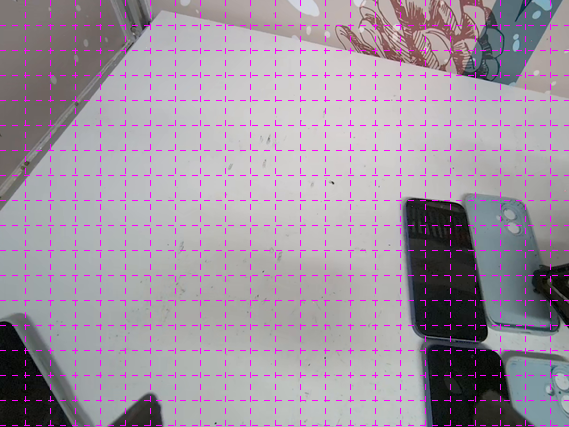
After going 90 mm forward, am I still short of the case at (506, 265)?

yep

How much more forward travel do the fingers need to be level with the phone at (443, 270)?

210 mm

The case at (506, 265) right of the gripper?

yep

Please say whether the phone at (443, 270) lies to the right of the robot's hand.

yep

